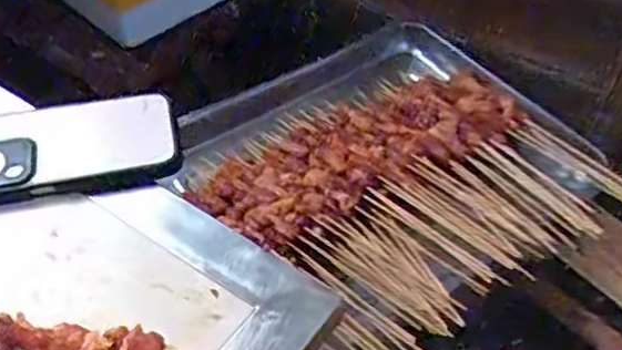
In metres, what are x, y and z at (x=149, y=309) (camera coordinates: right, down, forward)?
(-0.094, 0.079, 0.380)

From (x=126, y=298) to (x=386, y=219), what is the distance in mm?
319

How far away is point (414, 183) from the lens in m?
0.683

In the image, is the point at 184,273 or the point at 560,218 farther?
the point at 560,218

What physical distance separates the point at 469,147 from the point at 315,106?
0.600ft

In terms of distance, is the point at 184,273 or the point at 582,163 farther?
the point at 582,163

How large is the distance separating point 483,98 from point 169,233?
1.575 ft

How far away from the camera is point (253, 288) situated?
395 mm

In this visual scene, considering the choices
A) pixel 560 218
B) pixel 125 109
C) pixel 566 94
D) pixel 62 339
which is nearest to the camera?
pixel 62 339

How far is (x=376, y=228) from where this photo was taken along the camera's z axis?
640 mm

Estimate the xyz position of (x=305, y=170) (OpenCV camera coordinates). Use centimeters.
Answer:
(-0.6, -0.5, 67.9)

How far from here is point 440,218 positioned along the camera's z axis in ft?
2.130

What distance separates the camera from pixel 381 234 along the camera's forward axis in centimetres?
63.4

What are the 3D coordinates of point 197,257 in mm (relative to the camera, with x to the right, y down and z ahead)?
(-71, 52, 410)

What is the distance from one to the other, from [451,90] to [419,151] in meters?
0.119

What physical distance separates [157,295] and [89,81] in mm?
613

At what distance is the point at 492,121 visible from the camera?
752mm

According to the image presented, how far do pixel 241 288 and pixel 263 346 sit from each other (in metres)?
0.041

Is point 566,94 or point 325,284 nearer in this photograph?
point 325,284

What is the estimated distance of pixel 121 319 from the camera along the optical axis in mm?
373

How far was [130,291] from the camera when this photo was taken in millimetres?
389

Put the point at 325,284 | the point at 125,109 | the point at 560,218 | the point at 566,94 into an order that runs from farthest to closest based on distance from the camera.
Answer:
1. the point at 566,94
2. the point at 560,218
3. the point at 325,284
4. the point at 125,109

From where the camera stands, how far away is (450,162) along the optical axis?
28.19 inches
